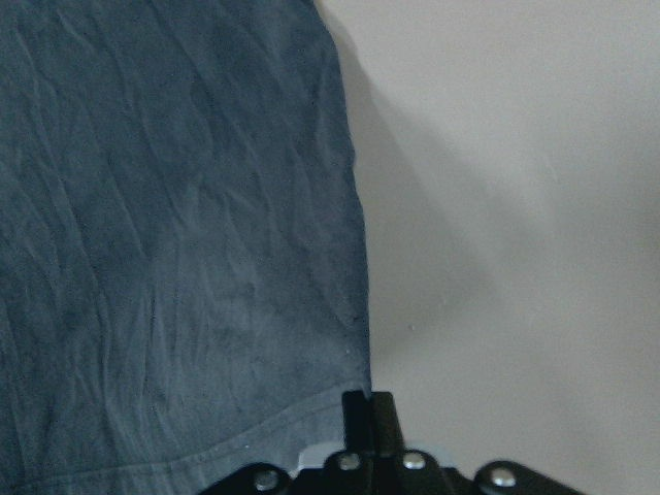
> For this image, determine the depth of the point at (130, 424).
0.278 m
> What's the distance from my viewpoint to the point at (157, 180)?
0.284 m
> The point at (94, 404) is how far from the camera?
0.280 m
